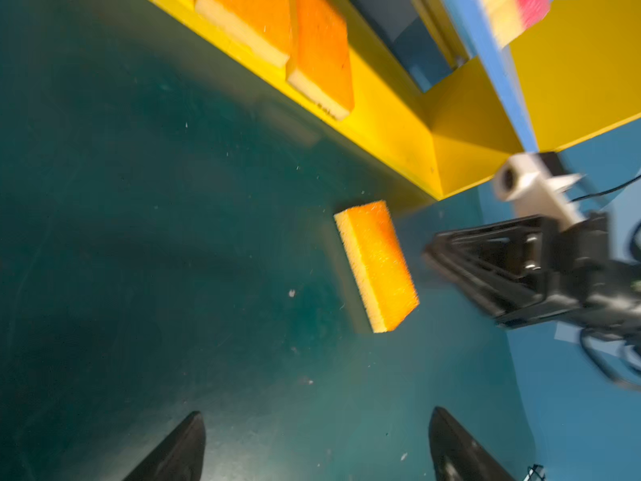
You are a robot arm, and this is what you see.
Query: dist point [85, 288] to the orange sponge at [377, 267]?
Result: 8.0 in
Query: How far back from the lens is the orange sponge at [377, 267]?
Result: 9.8 in
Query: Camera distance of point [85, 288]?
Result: 4.6 in
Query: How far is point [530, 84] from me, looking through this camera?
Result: 15.5 in
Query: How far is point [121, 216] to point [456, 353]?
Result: 16.1 in
